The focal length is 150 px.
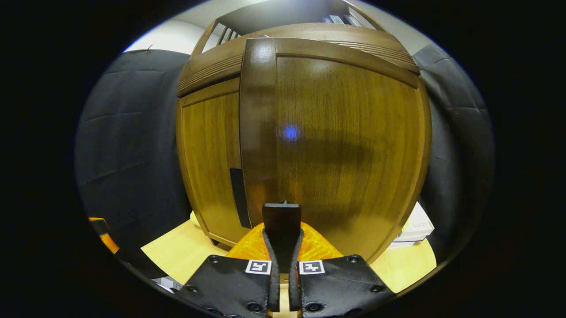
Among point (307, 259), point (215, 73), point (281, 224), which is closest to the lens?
point (307, 259)

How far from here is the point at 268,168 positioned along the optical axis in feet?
0.455

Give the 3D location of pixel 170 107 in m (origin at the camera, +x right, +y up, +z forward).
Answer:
(-0.672, 0.373, 0.572)

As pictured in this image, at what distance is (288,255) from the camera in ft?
0.253

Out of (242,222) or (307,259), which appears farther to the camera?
(242,222)

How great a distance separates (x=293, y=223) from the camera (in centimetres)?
10.7

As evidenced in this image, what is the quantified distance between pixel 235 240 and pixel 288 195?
13.53 inches

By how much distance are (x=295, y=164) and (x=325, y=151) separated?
34 mm

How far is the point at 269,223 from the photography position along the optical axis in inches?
4.27

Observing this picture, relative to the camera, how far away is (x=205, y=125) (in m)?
0.251

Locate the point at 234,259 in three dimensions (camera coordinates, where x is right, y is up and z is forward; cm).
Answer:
(-3.0, -6.6, 6.2)

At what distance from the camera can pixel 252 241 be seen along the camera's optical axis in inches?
3.73

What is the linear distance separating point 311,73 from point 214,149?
0.767 ft

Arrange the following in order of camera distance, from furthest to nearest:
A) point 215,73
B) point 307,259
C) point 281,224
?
1. point 215,73
2. point 281,224
3. point 307,259

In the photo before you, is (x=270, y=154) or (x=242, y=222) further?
(x=242, y=222)

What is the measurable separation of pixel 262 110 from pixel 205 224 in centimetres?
45.9

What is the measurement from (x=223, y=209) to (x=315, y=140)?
29.5cm

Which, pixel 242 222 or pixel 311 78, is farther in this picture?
pixel 242 222

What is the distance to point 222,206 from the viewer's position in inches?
12.02

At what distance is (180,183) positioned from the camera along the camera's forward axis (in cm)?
70.1

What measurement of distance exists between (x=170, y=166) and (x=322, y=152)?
87.7 cm

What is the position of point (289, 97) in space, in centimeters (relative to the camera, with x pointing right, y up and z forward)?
(0.5, 7.2, 12.5)

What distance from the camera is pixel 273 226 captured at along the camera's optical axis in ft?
0.356
